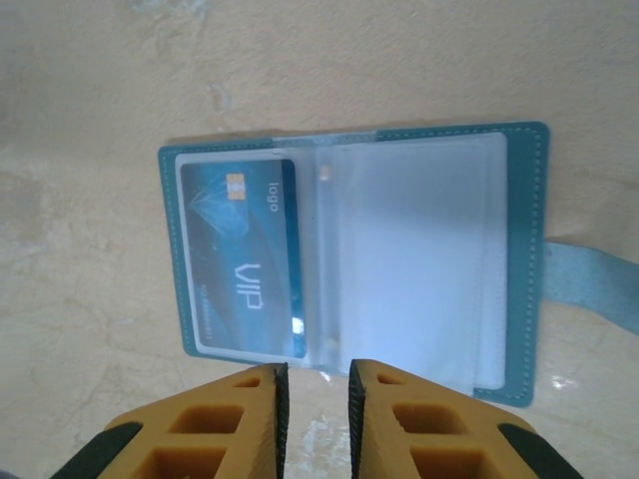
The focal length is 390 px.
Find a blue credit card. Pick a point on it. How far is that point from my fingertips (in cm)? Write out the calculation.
Where the fingertips would meet: at (320, 378), depth: about 9.4 cm
Blue credit card: at (238, 205), depth: about 17.0 cm
Ahead = object depth - fingertip depth = 17.0 - 9.4 = 7.6 cm
Right of the fingertips: about -3.5 cm
Down from the fingertips: about -4.8 cm
Distance = sqrt(ahead^2 + right^2 + down^2) = sqrt(7.6^2 + (-3.5)^2 + (-4.8)^2) = 9.6 cm
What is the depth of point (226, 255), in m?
0.18
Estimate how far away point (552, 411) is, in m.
0.15
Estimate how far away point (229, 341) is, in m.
0.19
